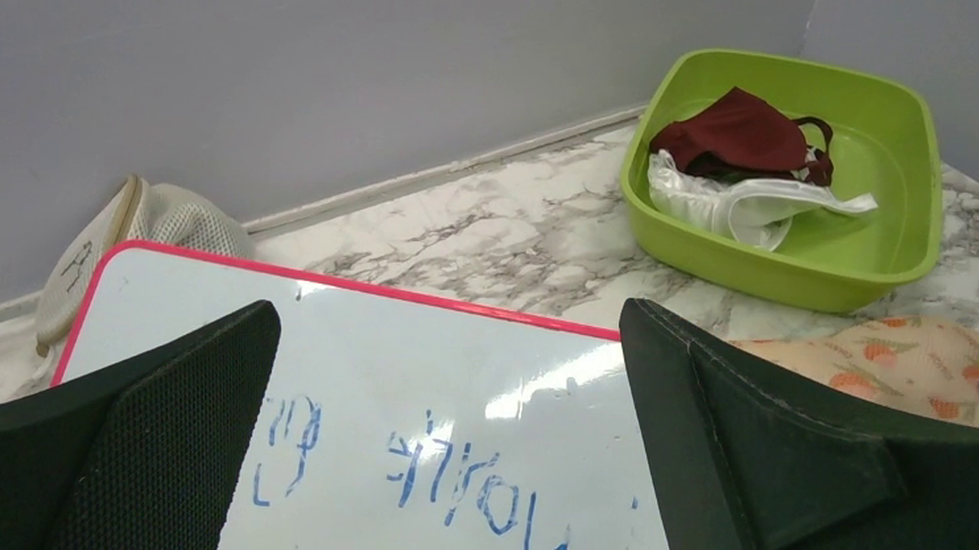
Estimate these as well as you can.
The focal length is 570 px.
Operator: In gripper-forward terms, how far away is the pink edging from the tips?
Robot: 11.5 cm.
Operator: The pink edging left of the gripper? Reply YES or NO.
Robot: YES.
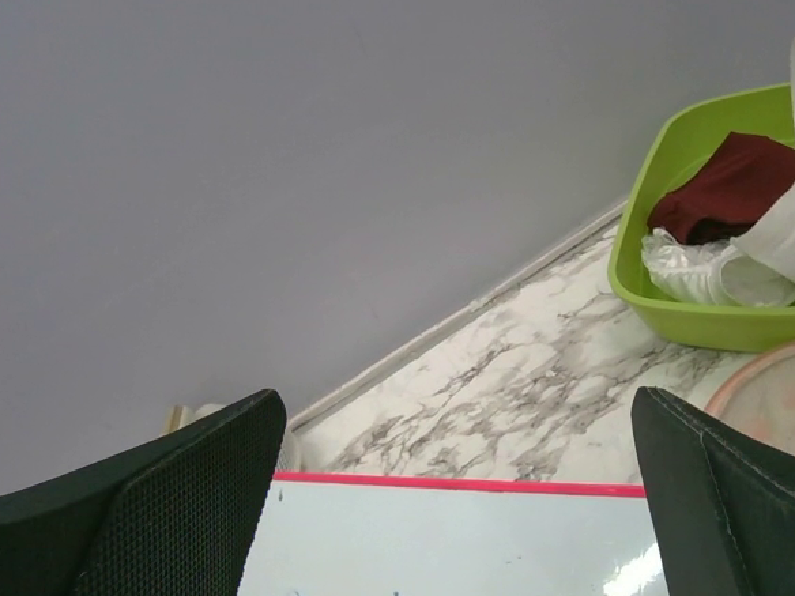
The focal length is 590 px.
Operator: In gripper-forward terms, how far away is the pink edging at pixel (298, 476) from the tips?
Robot: 9.2 cm.
Operator: The pink edging at pixel (298, 476) left of the gripper? Reply YES or NO.
Robot: YES.
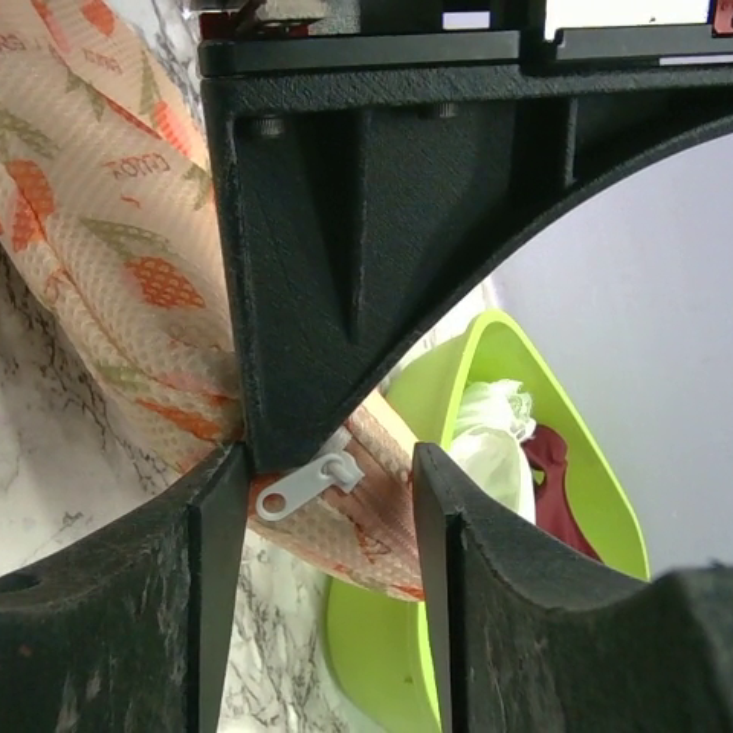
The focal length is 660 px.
Operator: In gripper-forward terms, how far away is the bag at pixel (31, 83) from the tips?
Robot: 9.0 cm.
Operator: The bag at pixel (31, 83) left of the gripper? Reply YES or NO.
Robot: YES.
